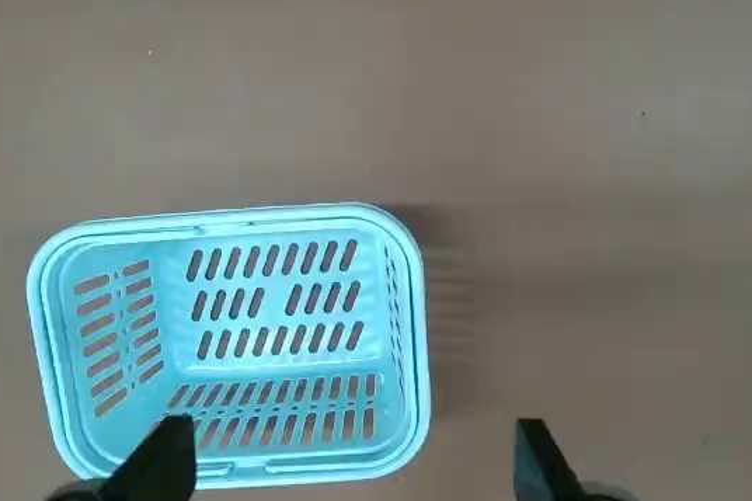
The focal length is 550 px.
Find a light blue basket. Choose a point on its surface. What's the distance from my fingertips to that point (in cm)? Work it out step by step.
Where the fingertips would meet: pixel (358, 427), depth ~ 15.6 cm
Light blue basket: pixel (270, 323), depth ~ 62.7 cm
Forward = object depth - fingertip depth = 62.7 - 15.6 = 47.1 cm
Right of the fingertips ~ -12.6 cm
Down from the fingertips ~ 3.3 cm
Distance = sqrt(forward**2 + right**2 + down**2) = sqrt(47.1**2 + (-12.6)**2 + 3.3**2) = 48.9 cm
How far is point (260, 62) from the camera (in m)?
0.583
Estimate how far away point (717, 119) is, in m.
0.590
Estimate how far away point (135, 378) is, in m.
0.559
